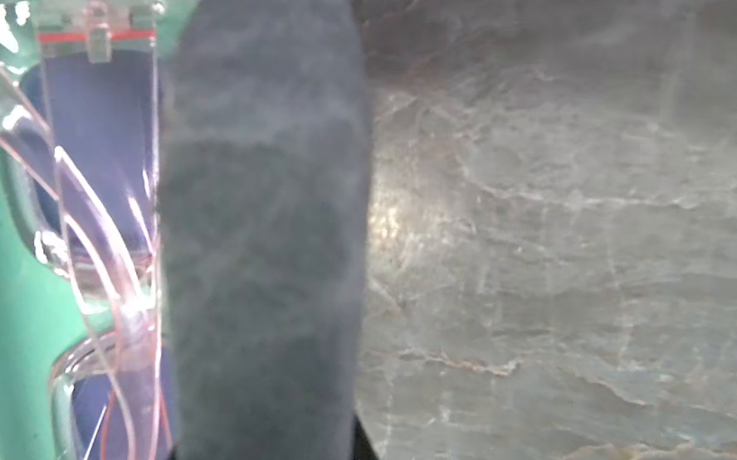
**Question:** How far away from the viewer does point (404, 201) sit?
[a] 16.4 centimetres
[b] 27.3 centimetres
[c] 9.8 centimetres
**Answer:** a

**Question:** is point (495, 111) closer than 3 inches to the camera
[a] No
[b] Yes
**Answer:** a

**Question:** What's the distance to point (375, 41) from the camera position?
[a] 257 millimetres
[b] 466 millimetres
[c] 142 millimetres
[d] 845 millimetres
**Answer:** c

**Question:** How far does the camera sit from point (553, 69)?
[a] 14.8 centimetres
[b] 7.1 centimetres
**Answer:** a

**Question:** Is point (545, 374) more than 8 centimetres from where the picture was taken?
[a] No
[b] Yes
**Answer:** b

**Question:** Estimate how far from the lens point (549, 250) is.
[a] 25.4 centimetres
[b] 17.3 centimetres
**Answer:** b

